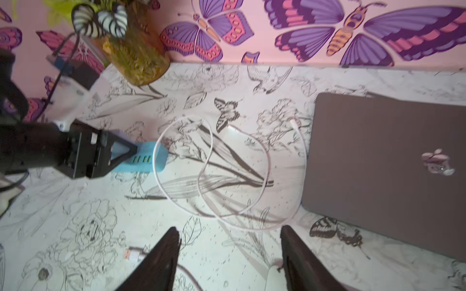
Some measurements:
The left/right gap between the gripper fingers and the dark laptop measures 21.2 centimetres to the right.
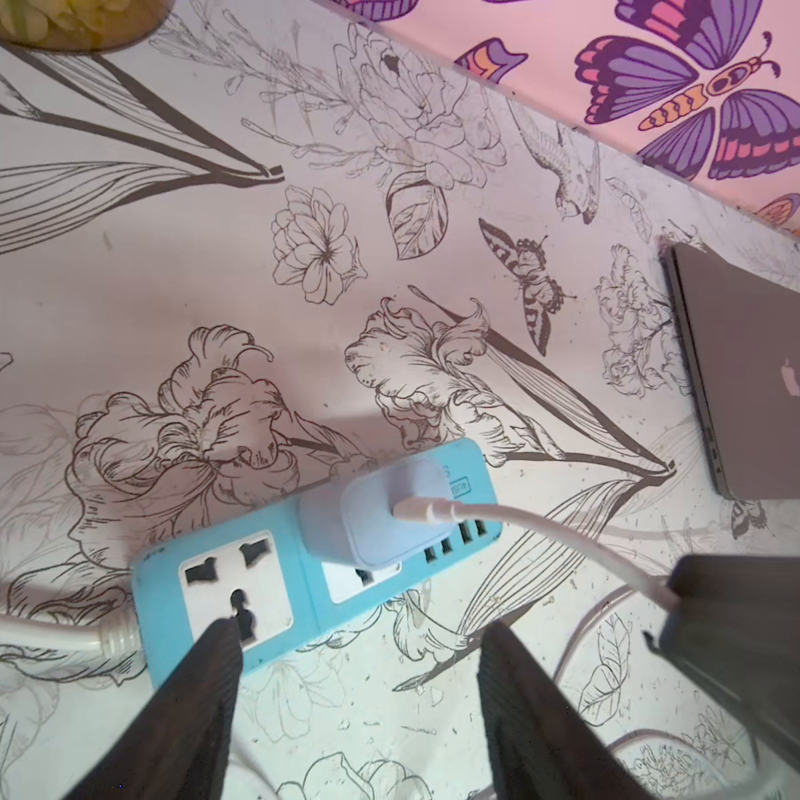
The left/right gap between the gripper fingers and the blue power strip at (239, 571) measures 4.4 centimetres to the left.
